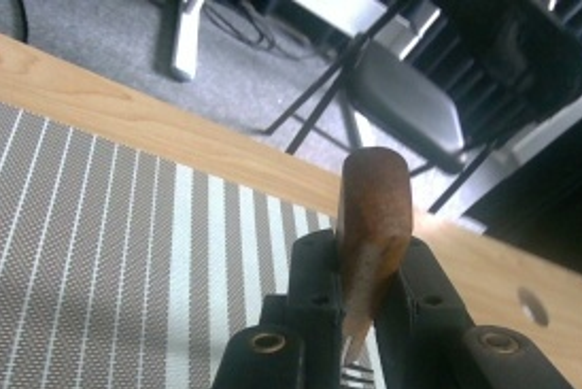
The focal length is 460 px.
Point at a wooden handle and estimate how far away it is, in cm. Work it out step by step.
Location: (377, 196)
Endpoints: (338, 256), (402, 256)
Apparent span = 402 - 338 = 64 px
Physical span ≈ 1.2 cm
Distance = focal length × physical span / apparent span = 460 × 1.2 / 64 = 8.6 cm
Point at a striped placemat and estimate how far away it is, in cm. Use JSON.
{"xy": [73, 262], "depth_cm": 22.1}
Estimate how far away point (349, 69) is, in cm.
105.9
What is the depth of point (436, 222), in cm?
47.3
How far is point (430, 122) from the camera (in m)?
1.136
